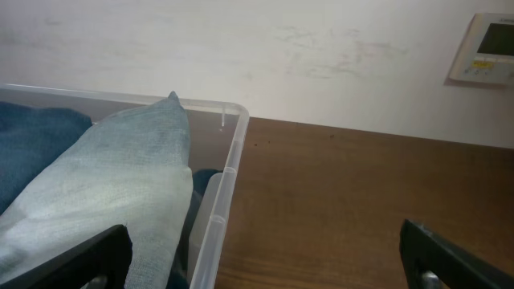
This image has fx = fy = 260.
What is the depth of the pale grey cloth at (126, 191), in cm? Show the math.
Real size ≈ 14.0 cm
Opposite edges: (22, 191), (191, 191)
Apparent size = 191 - 22 = 169 px
Depth = focal length * real size / apparent size = 260 * 14.0 / 169 = 21.5 cm
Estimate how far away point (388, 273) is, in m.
0.286
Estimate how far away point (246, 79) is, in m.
0.601
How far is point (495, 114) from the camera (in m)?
0.564
